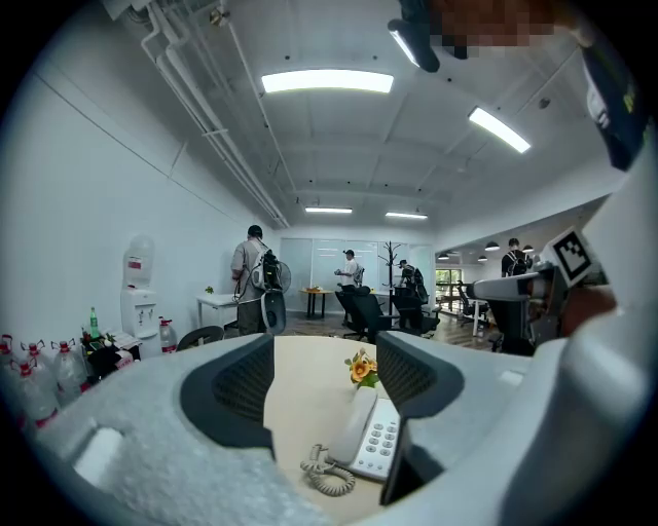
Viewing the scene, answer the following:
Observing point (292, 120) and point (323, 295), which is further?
point (323, 295)

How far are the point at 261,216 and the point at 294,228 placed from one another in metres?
1.36

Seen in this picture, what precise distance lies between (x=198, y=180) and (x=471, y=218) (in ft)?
20.04

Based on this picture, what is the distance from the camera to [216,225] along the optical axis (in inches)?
88.87

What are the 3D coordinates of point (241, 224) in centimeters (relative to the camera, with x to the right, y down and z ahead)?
(-188.4, -75.9, 303.7)

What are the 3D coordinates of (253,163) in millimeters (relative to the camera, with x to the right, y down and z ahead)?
(-1617, -2059, 2831)

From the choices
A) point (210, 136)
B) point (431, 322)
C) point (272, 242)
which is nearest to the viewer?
point (210, 136)

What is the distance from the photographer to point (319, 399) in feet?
1.28

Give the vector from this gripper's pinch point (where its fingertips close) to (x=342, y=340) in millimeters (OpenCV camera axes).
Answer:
(77, 447, 784)

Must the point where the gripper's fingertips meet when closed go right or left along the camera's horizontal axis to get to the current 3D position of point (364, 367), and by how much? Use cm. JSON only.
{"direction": "right", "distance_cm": 9.1}

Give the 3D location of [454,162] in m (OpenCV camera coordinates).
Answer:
(2.916, -2.253, 2.665)

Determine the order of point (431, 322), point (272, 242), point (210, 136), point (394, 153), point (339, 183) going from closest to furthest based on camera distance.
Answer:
point (210, 136) < point (431, 322) < point (394, 153) < point (339, 183) < point (272, 242)

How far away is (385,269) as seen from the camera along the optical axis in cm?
493.2

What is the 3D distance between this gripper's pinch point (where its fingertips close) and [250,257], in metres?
1.64

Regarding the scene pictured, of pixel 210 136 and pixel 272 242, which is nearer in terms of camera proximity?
pixel 210 136

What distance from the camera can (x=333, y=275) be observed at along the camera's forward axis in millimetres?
4942

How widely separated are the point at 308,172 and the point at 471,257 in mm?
5689

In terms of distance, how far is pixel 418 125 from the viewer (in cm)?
206.2

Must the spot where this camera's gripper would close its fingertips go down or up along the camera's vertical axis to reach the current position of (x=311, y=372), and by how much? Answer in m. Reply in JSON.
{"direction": "down", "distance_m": 0.399}

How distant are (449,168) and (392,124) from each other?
207.9cm

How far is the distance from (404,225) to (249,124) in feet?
17.11

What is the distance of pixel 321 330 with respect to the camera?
3.12m

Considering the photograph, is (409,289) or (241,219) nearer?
(409,289)

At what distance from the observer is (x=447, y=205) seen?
14.143ft

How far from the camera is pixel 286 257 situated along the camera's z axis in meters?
5.05

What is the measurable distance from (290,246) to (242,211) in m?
2.23

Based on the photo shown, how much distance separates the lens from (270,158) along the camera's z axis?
10.142 feet
